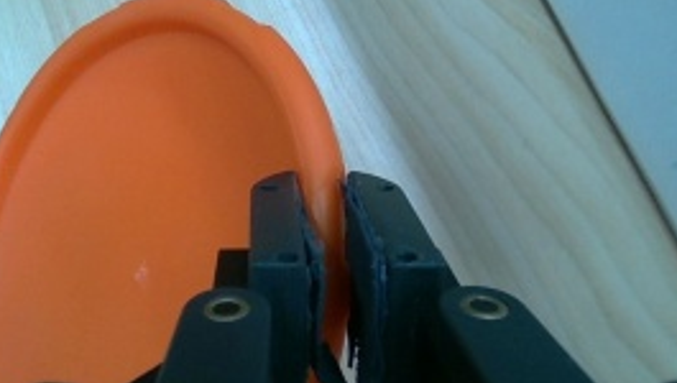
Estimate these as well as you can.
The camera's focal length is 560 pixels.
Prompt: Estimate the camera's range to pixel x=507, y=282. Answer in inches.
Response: Approx. 7.9 inches

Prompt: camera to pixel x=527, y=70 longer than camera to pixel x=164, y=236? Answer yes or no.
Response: Yes

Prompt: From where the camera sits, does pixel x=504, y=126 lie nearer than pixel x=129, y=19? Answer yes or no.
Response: No

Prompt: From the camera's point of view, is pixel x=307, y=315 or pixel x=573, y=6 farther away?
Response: Pixel x=573, y=6

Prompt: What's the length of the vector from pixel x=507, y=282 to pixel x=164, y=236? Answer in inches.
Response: Approx. 4.6 inches

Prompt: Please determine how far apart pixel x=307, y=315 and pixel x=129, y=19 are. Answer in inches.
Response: Approx. 5.1 inches

